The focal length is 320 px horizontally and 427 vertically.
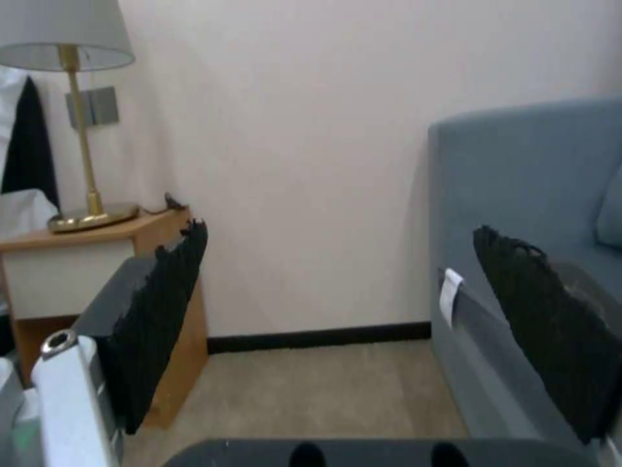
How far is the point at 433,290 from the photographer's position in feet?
3.321

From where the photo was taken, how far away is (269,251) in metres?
1.128

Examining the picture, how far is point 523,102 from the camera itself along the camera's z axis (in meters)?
0.990

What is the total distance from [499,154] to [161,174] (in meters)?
1.083

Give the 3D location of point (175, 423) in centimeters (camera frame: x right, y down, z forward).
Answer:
(-39.1, 40.9, 90.3)

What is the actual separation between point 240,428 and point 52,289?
577 mm

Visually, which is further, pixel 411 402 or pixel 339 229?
pixel 339 229

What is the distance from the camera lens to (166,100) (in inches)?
42.42

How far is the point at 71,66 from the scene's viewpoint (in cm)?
86.2

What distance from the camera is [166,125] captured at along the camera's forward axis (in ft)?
3.580

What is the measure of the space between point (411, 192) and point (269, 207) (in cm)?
48.5

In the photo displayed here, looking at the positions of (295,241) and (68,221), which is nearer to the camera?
(68,221)

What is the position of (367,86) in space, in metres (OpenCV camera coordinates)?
(0.180, -0.360, 1.021)

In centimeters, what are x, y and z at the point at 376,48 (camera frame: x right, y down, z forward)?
(20.6, -44.3, 100.0)

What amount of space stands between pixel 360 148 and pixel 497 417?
0.696m

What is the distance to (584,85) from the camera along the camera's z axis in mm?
968

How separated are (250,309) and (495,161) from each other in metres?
0.870

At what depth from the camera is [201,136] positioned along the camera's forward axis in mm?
1087

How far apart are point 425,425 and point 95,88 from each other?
1.315m

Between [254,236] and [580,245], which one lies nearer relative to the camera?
[580,245]

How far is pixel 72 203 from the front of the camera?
1.147 metres
